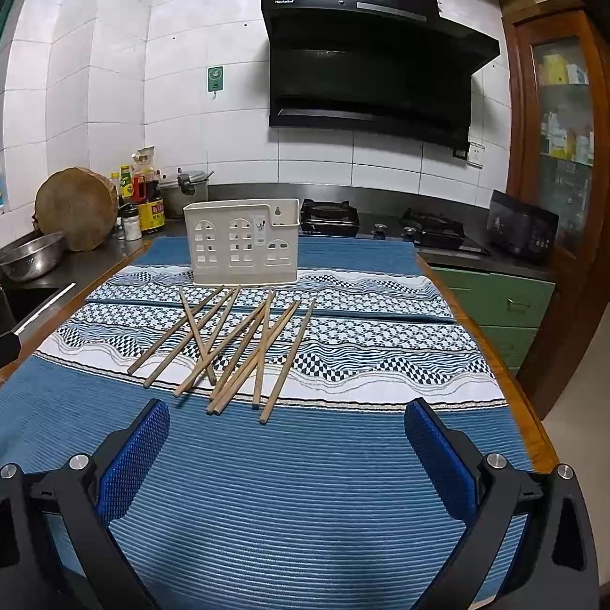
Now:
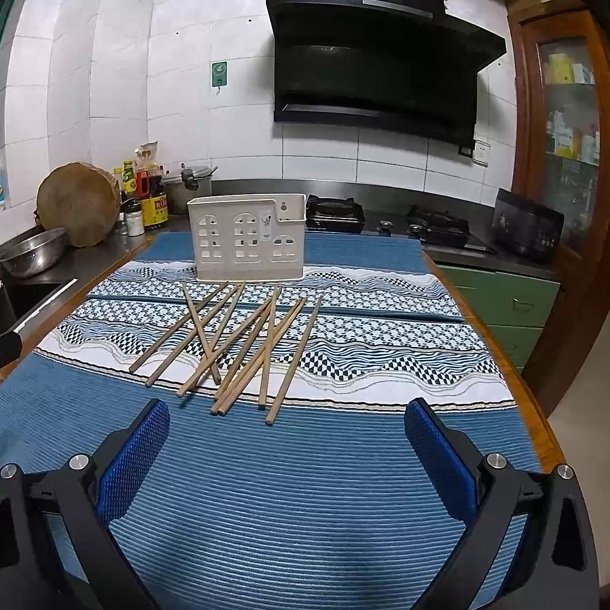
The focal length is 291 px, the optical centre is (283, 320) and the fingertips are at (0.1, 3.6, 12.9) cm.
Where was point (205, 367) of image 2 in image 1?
[201, 369]
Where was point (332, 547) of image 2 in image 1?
[323, 541]
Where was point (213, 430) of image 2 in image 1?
[209, 429]
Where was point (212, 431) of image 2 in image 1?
[208, 430]
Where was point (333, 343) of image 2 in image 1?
[325, 345]
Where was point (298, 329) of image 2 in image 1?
[292, 331]
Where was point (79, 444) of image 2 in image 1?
[80, 444]
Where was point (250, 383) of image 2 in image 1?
[244, 383]
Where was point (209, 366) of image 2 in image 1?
[205, 367]
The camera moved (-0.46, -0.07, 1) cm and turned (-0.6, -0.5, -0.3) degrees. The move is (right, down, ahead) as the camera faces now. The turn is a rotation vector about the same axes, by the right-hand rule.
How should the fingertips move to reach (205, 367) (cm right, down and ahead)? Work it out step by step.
Match in image 1: (201, 369)
Lens distortion: small
With the camera's turn undone = (201, 369) rotated by (0.6, 0.5, 0.3) degrees = (204, 365)
Disparity in y = 365 - 367 = -2 px, too small to triangulate
Depth ≈ 30.3 cm
Right of the camera ≈ -8.5 cm
Down from the camera ≈ 5.2 cm
From the fingertips = (right, down, depth) - fingertips = (-8.5, 5.2, 30.3) - (0.1, 3.6, 12.9) = (-8.6, 1.6, 17.4) cm
Would the fingertips close on that exact spot? no
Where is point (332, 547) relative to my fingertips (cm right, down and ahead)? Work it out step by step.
Match in image 1: (323, 541)
Lens distortion: too large to triangulate
Depth ≈ 15.8 cm
Right of the camera ≈ 3.4 cm
Down from the camera ≈ 16.2 cm
From the fingertips = (right, down, depth) - fingertips = (3.4, 16.2, 15.8) - (0.1, 3.6, 12.9) = (3.3, 12.6, 2.9) cm
Would the fingertips close on that exact spot? no
